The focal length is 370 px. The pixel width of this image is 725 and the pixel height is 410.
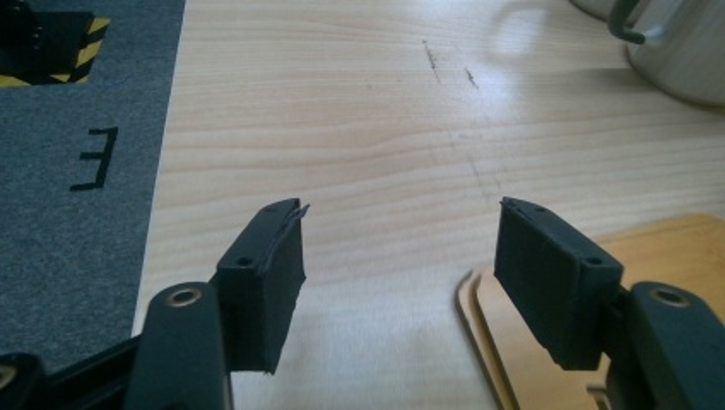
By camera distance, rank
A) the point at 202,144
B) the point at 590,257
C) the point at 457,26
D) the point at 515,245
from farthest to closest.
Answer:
the point at 457,26
the point at 202,144
the point at 515,245
the point at 590,257

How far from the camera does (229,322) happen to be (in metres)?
0.071

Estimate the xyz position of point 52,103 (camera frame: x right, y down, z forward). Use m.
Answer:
(-0.847, -0.277, 1.001)

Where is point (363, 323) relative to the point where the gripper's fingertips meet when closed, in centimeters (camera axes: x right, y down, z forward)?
(-1.0, 3.6, 2.2)

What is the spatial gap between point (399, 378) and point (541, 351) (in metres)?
0.049

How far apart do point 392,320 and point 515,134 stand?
0.408 ft

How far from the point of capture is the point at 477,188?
176 mm

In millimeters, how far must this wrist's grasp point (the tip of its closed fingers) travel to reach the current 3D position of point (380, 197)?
55

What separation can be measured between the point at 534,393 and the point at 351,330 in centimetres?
6.3

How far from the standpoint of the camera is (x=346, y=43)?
23.2 cm

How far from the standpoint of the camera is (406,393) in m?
0.124

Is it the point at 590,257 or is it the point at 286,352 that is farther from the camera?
the point at 286,352

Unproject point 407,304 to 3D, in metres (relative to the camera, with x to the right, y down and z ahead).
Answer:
(0.017, 0.038, 0.141)

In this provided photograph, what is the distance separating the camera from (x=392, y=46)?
235 millimetres

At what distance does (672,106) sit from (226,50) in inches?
10.73

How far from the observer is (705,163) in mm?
200

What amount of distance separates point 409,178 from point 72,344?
807 mm

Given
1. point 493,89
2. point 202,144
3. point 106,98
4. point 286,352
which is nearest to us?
point 286,352

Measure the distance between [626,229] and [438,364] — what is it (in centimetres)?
10.9

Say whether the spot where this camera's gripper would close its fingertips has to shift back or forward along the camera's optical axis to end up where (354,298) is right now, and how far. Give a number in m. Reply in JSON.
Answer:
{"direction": "forward", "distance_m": 0.027}

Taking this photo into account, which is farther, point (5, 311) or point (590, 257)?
point (5, 311)

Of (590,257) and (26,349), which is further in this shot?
(26,349)

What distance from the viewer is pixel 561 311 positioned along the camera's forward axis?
2.94 inches

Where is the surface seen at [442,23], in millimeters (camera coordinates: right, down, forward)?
(54, -126, 255)

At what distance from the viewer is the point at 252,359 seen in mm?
73

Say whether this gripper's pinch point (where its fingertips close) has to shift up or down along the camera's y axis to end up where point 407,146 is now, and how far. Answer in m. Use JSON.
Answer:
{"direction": "up", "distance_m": 0.037}

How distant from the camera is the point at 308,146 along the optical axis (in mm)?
182
